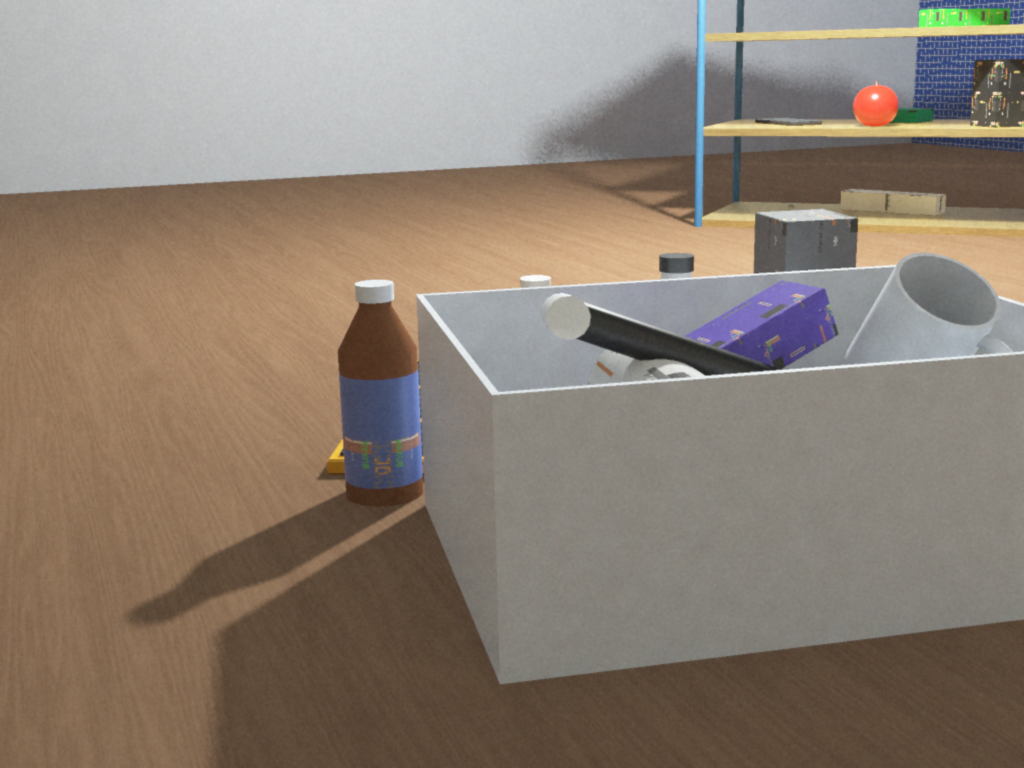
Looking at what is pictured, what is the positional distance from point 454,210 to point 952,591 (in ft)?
7.293

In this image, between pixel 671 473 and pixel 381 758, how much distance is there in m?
0.218

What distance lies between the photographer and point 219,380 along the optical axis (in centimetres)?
139.0

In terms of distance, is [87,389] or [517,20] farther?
[517,20]

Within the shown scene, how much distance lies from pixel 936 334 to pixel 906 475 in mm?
97

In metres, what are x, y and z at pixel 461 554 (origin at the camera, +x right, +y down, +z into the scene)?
(-0.033, 0.112, 0.814)

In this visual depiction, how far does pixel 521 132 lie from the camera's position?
13.133 feet

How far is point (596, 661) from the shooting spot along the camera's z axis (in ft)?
2.340

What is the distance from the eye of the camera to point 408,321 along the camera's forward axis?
1.677m

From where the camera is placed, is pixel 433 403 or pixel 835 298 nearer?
pixel 433 403

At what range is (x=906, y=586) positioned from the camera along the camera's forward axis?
74.4cm

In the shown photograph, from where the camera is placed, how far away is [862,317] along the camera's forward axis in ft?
3.354

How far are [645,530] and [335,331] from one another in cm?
98.8

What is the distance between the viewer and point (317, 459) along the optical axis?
1107 millimetres

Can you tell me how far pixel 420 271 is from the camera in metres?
2.066

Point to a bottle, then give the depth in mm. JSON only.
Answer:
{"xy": [380, 402], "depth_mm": 965}

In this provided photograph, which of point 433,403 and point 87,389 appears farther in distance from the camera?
point 87,389

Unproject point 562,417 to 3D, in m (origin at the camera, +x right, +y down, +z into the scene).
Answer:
(0.027, 0.018, 0.672)
